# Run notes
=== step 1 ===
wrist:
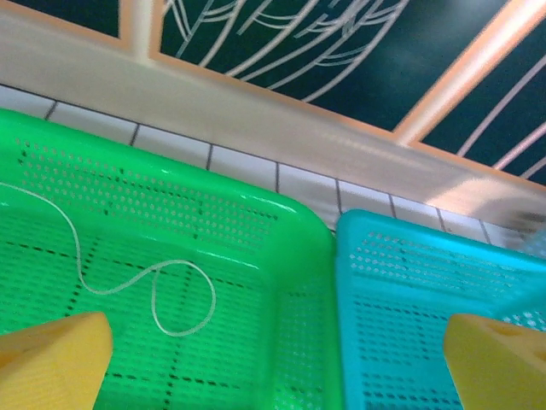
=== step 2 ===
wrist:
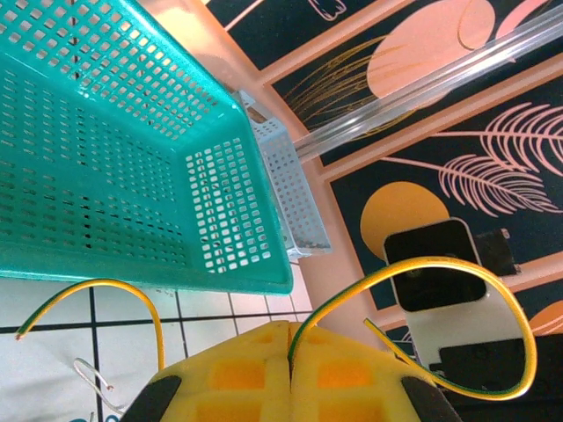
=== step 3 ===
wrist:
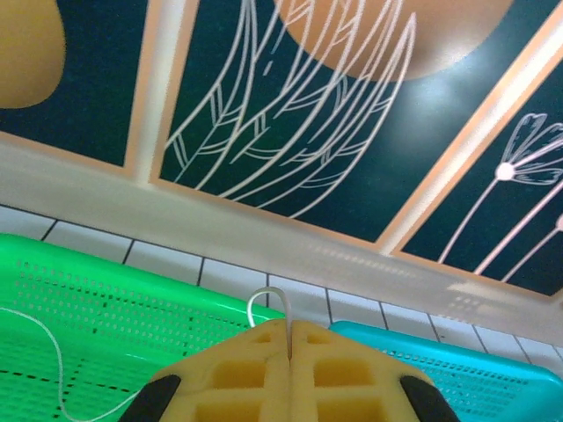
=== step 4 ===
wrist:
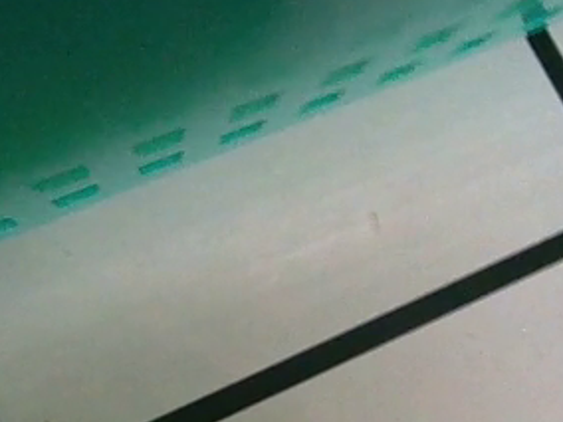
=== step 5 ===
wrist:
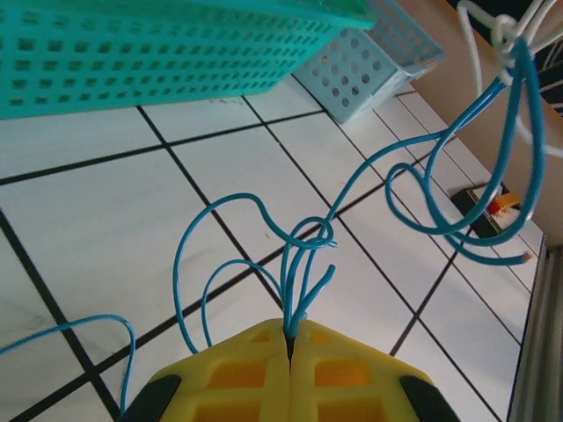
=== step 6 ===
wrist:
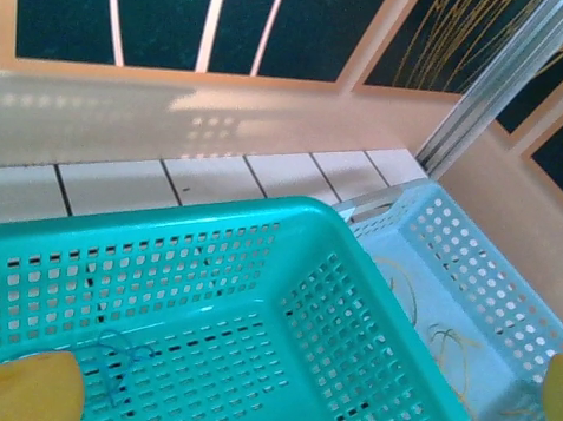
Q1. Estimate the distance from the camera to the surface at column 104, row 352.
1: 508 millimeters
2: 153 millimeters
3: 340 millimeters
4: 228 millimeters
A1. 3

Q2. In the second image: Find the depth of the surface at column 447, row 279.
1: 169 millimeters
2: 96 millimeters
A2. 1

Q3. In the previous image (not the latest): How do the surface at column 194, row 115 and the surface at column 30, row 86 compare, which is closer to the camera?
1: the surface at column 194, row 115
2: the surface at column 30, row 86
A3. 2

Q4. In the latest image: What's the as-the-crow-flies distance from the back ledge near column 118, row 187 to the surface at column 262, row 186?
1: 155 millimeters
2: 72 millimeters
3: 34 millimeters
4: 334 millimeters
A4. 1

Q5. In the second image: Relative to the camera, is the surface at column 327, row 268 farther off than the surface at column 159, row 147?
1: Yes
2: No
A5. 1

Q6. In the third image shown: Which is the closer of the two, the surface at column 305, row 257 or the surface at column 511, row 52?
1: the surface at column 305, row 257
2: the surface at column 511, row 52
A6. 2

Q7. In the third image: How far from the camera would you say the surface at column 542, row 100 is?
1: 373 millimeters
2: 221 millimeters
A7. 1

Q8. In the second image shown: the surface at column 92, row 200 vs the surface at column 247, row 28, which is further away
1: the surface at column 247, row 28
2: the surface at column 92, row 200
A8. 1

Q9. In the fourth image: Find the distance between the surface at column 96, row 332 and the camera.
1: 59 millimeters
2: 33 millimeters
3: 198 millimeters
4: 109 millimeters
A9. 4

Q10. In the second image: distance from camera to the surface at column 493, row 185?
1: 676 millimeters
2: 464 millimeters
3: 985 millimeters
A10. 1

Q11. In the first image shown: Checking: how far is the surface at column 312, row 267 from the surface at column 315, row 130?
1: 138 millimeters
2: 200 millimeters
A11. 2

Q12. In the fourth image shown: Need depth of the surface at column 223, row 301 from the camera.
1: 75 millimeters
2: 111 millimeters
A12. 2

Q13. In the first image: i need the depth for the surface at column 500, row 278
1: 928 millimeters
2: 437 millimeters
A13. 2

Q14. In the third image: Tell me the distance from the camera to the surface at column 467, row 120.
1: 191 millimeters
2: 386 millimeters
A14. 2

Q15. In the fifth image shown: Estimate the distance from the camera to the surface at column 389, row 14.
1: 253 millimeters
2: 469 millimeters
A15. 2

